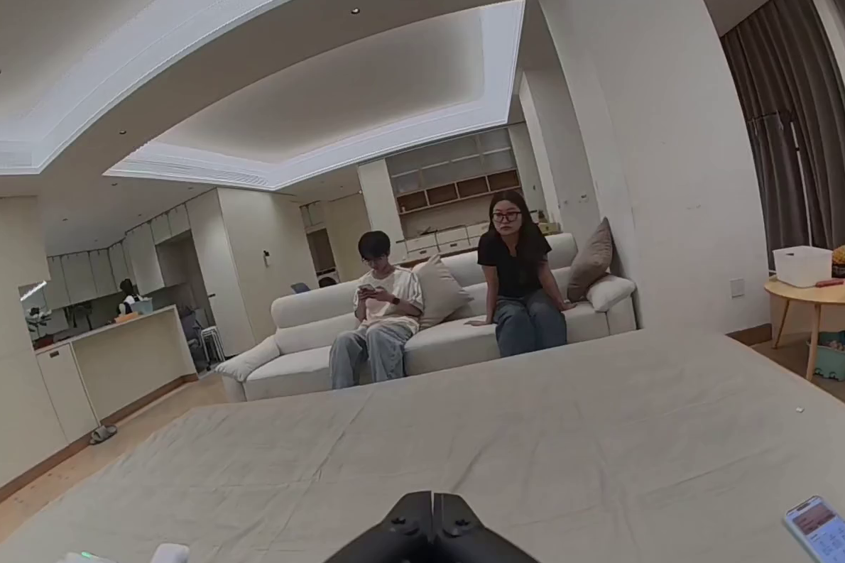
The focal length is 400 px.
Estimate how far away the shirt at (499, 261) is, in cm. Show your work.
Actual size ≈ 33.1 cm
Edges: (478, 260), (538, 265)
Size in pixels = √((538 − 478)² + (265 − 260)²) = 60 px
Distance = focal length × actual size ÷ size in pixels = 400 × 33.1 ÷ 60 = 220.7 cm
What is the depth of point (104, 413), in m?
3.117
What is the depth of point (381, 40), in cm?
281.0
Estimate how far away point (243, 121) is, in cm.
364.4
